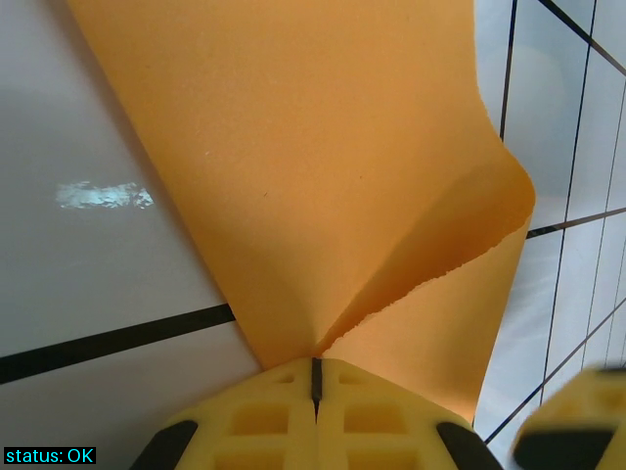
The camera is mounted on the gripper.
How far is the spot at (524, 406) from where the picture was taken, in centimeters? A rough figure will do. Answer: Approximately 22 cm
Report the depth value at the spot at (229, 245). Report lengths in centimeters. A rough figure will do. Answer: Approximately 8 cm
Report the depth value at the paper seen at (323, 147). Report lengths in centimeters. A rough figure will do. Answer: Approximately 9 cm
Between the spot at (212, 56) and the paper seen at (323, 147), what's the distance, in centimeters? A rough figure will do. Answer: Approximately 3 cm
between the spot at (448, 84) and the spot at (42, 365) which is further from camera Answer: The spot at (448, 84)
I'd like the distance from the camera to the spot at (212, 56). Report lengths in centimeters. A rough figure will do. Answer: Approximately 7 cm
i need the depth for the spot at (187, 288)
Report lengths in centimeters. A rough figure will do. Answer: Approximately 7 cm
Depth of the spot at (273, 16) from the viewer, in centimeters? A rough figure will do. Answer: Approximately 7 cm
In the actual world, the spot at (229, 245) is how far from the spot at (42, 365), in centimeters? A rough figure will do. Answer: Approximately 4 cm
